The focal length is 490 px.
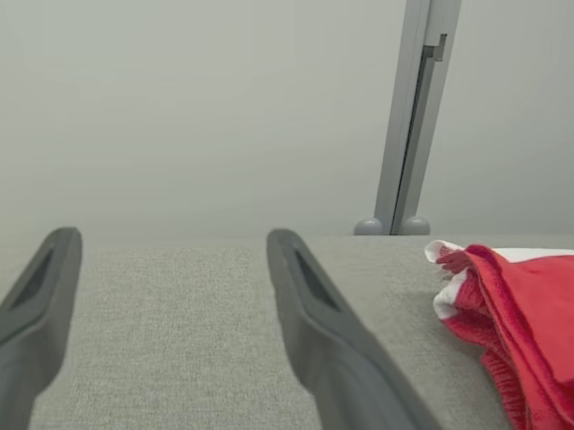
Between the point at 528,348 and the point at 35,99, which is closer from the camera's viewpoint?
the point at 528,348

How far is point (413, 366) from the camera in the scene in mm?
294

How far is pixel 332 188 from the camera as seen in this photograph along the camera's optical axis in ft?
2.45

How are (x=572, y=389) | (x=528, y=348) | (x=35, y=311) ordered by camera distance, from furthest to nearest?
(x=528, y=348) > (x=572, y=389) > (x=35, y=311)

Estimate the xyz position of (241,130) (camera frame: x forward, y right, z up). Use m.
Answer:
(0.687, -0.063, 0.119)

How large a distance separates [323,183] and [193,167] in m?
0.19

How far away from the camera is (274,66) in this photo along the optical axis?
25.76 inches

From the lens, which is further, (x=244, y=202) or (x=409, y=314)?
(x=244, y=202)

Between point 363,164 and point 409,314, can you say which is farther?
point 363,164

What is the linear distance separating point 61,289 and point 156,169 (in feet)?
2.10

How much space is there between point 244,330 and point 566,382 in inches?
6.56

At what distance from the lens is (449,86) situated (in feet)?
2.32

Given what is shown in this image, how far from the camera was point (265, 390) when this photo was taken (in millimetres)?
268

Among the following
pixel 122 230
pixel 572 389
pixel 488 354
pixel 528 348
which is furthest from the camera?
pixel 122 230

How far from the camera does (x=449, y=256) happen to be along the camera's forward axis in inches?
12.51

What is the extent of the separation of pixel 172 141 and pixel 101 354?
44.4 cm

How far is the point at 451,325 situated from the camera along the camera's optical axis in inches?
12.01

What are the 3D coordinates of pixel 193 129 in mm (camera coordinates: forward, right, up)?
(675, -131, 122)

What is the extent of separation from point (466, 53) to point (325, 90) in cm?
18.7

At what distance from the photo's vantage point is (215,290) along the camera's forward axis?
1.167ft

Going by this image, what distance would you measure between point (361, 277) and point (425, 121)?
40.7cm

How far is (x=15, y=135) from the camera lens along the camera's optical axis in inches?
25.19

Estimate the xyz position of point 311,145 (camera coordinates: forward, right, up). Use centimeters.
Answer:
(71.2, 3.3, 9.8)
